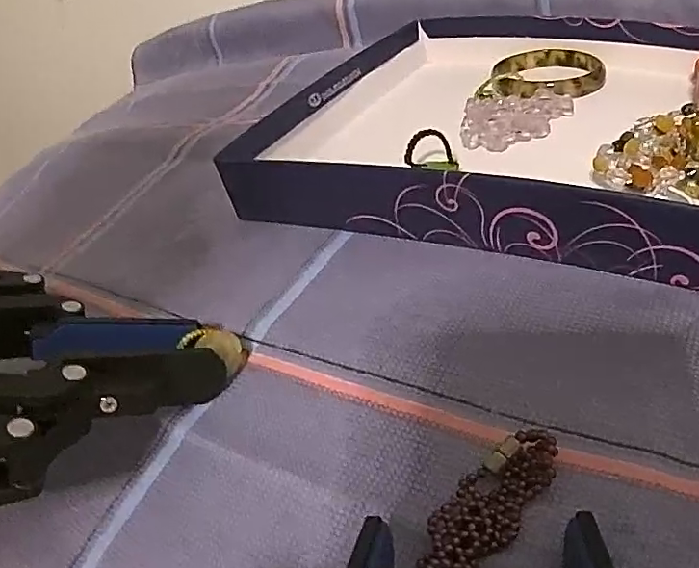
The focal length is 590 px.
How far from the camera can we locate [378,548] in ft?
0.33

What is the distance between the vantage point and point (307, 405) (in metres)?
0.17

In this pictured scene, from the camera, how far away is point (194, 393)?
0.18m

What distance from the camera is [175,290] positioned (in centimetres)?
24.1

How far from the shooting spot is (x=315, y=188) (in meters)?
0.23

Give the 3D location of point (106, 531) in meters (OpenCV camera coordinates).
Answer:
(-0.076, 0.069, 0.155)

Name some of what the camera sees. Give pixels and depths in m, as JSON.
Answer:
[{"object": "tray", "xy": [604, 237], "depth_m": 0.167}]

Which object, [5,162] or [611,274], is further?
[5,162]

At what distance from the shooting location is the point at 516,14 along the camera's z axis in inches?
15.19

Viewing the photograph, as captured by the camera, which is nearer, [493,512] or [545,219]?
[493,512]

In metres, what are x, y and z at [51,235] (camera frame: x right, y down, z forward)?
(-0.190, -0.037, 0.341)

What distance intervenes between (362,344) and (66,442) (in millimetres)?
93

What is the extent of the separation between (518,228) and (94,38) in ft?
2.47

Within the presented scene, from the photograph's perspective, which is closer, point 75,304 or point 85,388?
point 85,388

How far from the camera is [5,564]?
0.16 m

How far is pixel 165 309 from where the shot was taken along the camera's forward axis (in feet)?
0.77

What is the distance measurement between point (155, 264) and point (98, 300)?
0.103 ft

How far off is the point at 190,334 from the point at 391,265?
0.07 meters
